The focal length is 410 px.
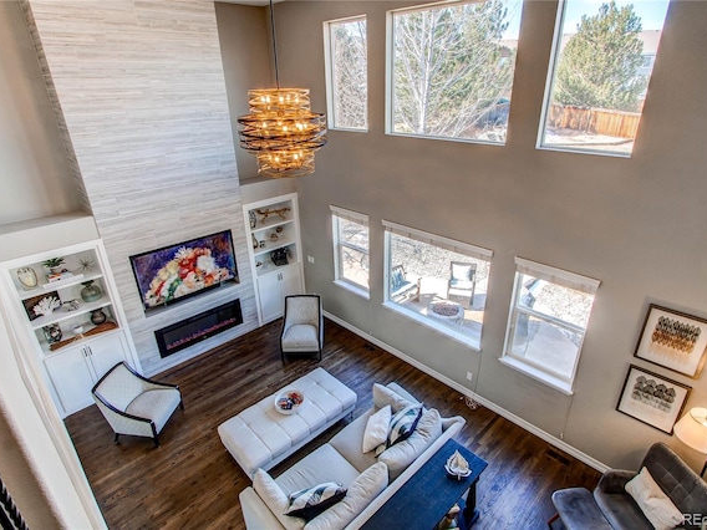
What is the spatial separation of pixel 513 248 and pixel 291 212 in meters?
4.14

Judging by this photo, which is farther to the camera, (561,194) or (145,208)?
(145,208)

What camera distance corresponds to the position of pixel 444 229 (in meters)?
5.24

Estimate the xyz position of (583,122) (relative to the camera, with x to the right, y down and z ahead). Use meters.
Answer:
(2.16, -1.34, 3.81)

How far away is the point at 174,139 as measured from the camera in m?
5.70

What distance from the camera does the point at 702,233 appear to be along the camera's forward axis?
11.0 feet

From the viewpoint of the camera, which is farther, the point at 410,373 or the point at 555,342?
the point at 410,373

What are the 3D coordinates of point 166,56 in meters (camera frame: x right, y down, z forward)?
(-2.40, -2.68, 5.35)

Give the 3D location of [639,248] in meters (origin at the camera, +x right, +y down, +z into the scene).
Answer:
(2.64, -0.15, 3.72)

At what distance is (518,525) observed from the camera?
162 inches

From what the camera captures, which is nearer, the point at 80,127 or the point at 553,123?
the point at 553,123

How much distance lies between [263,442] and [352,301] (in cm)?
297

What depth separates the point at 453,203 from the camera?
5030 mm

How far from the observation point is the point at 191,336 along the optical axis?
21.9ft

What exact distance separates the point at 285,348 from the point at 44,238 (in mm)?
3416

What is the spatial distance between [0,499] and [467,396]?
18.8ft

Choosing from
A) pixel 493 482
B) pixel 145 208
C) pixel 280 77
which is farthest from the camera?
pixel 280 77

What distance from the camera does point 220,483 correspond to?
4.69 meters

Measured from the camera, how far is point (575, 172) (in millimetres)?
3905

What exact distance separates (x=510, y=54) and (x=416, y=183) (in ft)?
5.90

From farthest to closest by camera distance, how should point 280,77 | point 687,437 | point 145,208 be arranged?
point 280,77 → point 145,208 → point 687,437

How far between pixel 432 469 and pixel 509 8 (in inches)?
180

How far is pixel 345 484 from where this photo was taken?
4144 mm
